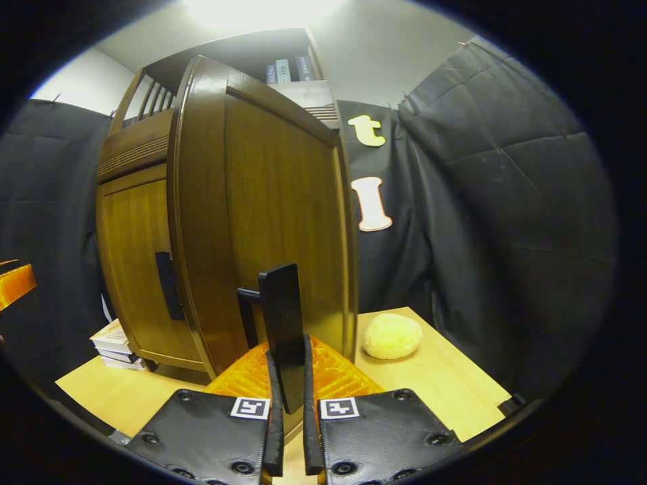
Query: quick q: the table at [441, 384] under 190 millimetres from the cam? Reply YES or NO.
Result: NO
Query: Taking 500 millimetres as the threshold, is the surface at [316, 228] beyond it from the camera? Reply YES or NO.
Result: NO
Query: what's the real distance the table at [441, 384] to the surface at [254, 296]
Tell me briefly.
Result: Somewhere around 561 millimetres.
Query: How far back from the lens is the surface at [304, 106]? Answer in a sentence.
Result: It's roughly 314 millimetres from the lens.
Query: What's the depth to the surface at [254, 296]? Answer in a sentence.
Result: The depth is 140 millimetres.
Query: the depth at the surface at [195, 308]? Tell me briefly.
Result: 110 millimetres or so.
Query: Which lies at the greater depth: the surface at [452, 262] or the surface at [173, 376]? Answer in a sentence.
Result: The surface at [452, 262], it's more distant.
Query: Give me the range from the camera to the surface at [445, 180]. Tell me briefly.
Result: 871 millimetres, roughly.
